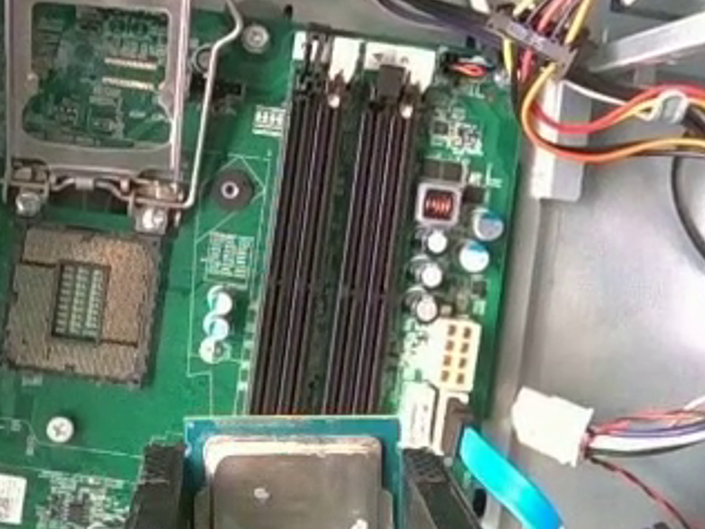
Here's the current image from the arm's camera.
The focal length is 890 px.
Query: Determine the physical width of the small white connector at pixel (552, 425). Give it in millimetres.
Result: 21 millimeters
